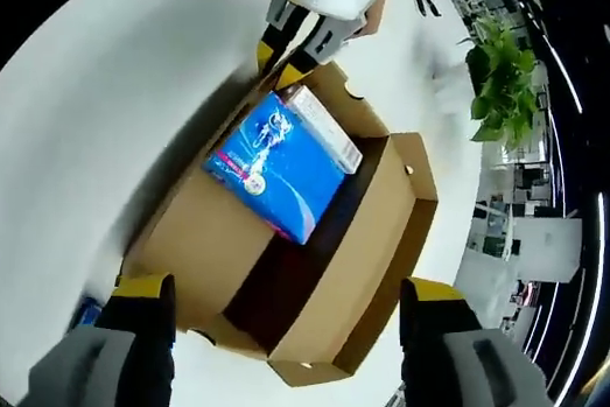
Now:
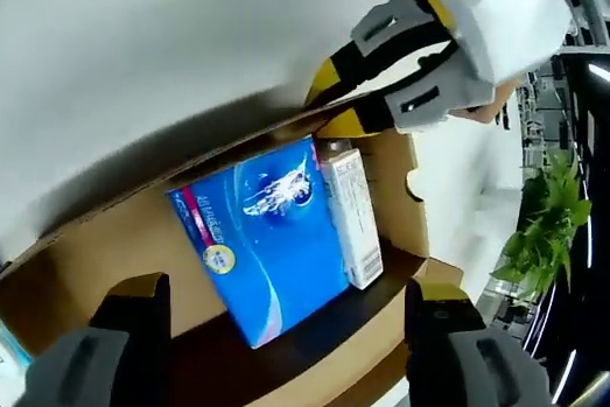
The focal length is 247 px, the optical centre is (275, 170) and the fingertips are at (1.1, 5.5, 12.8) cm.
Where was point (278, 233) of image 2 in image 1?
[283, 154]
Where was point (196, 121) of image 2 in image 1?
[199, 114]
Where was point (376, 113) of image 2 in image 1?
[303, 60]
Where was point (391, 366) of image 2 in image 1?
[419, 218]
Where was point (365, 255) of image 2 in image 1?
[344, 148]
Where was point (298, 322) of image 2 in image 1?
[324, 210]
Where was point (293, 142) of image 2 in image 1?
[264, 99]
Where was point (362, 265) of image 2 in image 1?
[345, 155]
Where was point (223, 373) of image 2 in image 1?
[295, 273]
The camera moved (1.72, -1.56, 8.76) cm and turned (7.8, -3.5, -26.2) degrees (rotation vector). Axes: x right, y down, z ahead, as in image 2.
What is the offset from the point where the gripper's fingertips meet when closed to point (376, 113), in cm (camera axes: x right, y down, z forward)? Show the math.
In image 1: (303, 60)
Lens distortion: too large to triangulate
Depth ≈ 14.1 cm
Right of the camera ≈ 6.3 cm
Down from the camera ≈ -3.5 cm
Offset = (right, down, depth) - fingertips = (6.3, -3.5, 14.1) - (1.1, 5.5, 12.8) = (5.2, -9.0, 1.3) cm
Is that point where the fingertips would close? no
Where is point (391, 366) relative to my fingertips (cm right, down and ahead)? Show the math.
In image 1: (419, 218)
Lens distortion: too large to triangulate
Depth ≈ 20.4 cm
Right of the camera ≈ 14.2 cm
Down from the camera ≈ 24.0 cm
Offset = (right, down, depth) - fingertips = (14.2, 24.0, 20.4) - (1.1, 5.5, 12.8) = (13.1, 18.5, 7.6) cm
Is that point where the fingertips would close? no
